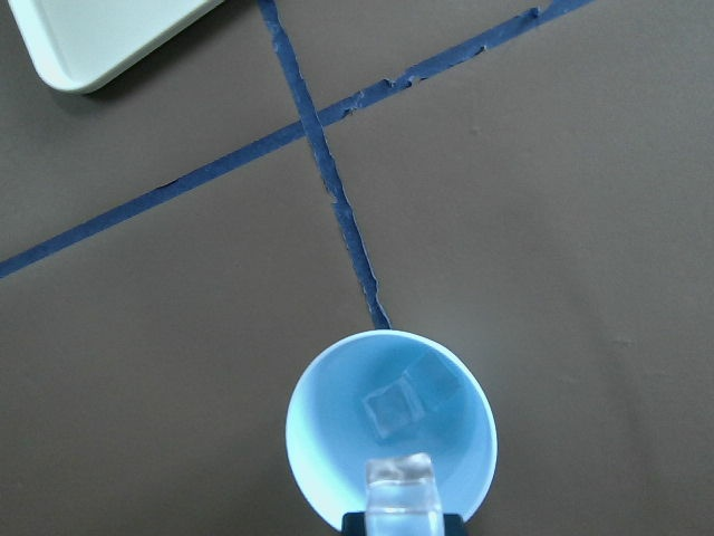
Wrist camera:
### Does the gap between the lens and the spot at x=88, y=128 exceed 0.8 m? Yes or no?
no

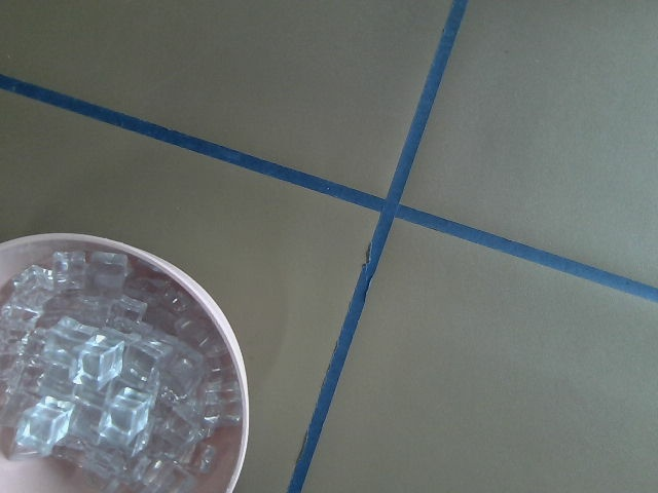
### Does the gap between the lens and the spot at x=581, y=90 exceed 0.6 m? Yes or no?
no

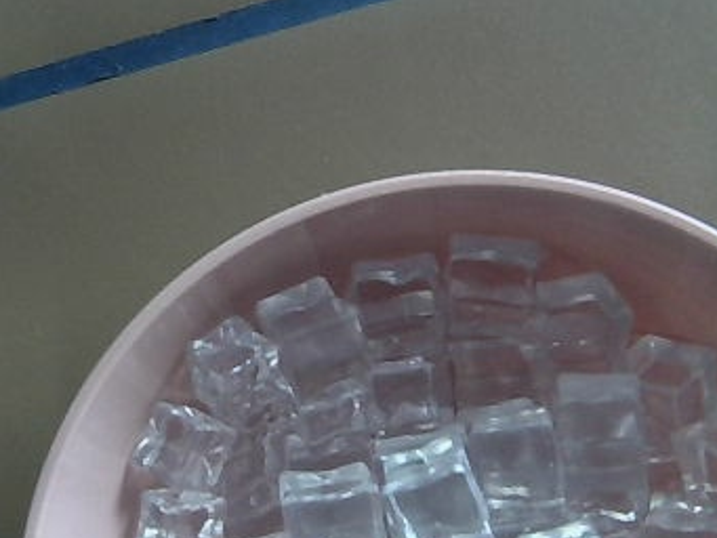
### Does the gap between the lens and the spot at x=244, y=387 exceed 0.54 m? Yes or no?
no

